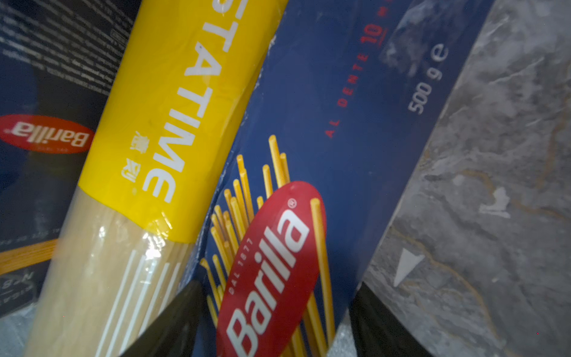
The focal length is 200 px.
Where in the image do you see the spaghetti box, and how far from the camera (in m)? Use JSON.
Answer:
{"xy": [325, 107], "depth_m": 0.072}

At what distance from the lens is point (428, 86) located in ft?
0.231

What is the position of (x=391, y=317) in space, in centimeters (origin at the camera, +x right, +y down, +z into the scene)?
(3.6, 4.5, 7.4)

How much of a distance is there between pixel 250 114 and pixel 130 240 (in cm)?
8.1

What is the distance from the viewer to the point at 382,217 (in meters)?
0.074

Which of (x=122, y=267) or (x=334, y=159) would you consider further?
(x=122, y=267)

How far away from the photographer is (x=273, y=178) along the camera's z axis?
0.076 m

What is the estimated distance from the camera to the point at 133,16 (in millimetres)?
107

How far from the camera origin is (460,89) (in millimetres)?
103

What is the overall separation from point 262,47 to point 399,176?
0.078 meters

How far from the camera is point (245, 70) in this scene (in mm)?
91

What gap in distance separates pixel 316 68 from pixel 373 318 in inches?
3.43

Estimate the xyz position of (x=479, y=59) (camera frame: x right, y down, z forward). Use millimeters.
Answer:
(91, -53, 102)

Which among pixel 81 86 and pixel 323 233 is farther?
pixel 81 86

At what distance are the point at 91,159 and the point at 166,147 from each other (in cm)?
4.5

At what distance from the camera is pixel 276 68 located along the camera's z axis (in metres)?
0.079

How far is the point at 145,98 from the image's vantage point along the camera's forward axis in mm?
92
